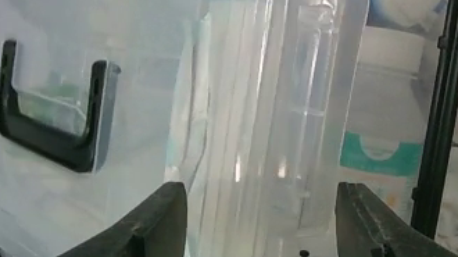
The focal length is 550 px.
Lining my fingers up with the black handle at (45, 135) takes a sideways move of 0.088 m left.
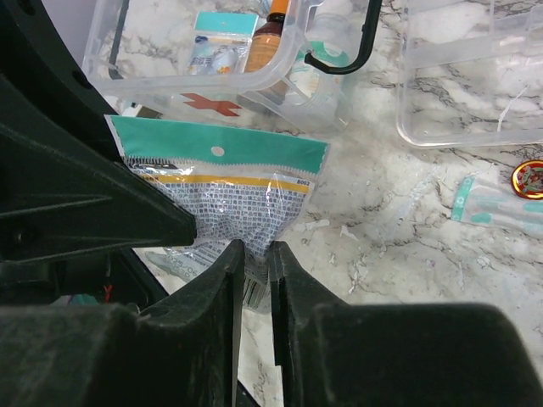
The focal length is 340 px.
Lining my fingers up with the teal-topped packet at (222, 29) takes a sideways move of 0.041 m left.
